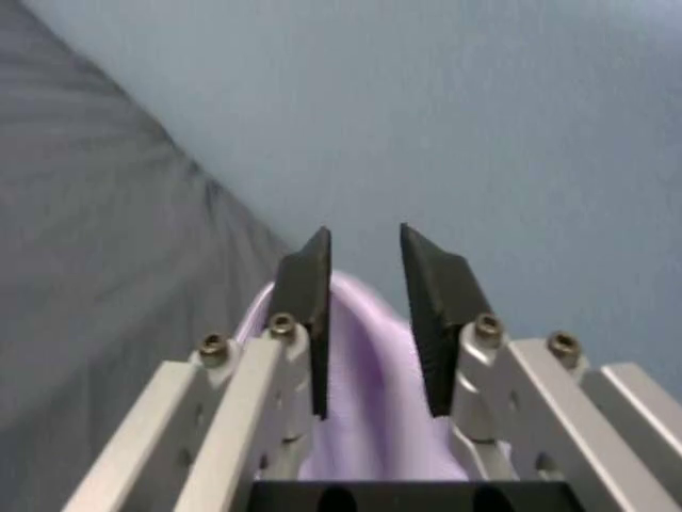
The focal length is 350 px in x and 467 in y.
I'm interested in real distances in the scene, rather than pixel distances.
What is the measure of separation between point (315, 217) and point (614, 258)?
34.5 centimetres

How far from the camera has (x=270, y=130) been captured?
1.614 feet

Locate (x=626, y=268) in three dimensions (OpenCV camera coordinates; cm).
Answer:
(28.1, 0.7, 33.3)

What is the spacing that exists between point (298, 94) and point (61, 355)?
33.2cm

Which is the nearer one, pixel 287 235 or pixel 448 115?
pixel 448 115

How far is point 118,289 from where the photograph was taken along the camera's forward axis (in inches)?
13.64

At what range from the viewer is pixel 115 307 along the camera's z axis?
1.085ft

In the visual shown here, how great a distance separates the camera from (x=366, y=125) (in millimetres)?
421

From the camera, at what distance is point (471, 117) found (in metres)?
0.36

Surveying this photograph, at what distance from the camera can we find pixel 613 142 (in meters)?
0.31

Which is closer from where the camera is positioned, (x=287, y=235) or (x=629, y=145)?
(x=629, y=145)

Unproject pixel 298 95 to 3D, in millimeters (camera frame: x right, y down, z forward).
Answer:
(-51, -161, 455)

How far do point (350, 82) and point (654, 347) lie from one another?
383 mm

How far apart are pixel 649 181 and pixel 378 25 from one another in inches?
11.18

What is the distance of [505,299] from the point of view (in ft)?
1.31

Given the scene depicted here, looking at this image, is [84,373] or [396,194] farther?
[396,194]

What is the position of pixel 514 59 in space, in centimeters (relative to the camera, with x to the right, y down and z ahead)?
(17.0, -14.4, 33.0)

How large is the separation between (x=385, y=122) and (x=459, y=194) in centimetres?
10.7

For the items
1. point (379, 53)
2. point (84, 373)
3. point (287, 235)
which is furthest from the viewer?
point (287, 235)

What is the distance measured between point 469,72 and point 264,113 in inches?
10.83

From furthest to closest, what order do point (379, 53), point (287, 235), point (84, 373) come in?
point (287, 235) → point (379, 53) → point (84, 373)

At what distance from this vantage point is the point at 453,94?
36.4 cm

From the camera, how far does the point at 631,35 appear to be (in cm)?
29.0
